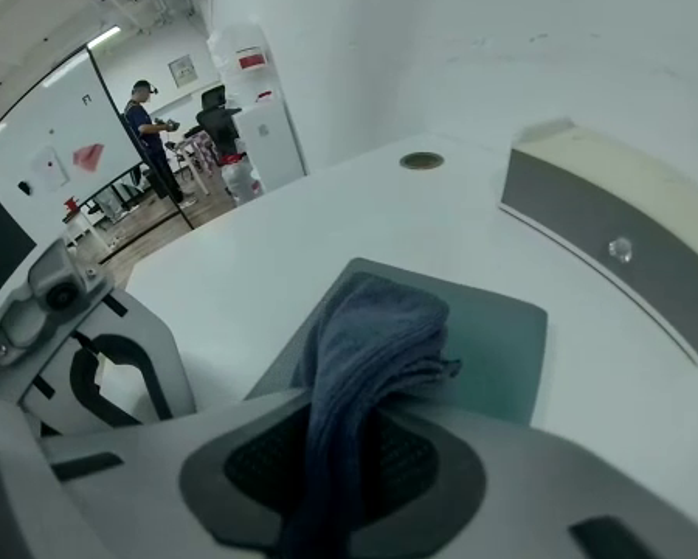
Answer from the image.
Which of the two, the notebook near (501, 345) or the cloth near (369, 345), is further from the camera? It's the notebook.
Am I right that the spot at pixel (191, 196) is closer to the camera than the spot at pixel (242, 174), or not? no
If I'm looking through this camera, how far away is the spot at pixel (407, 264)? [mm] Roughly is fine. About 194 millimetres.
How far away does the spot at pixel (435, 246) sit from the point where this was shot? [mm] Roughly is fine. Roughly 202 millimetres.
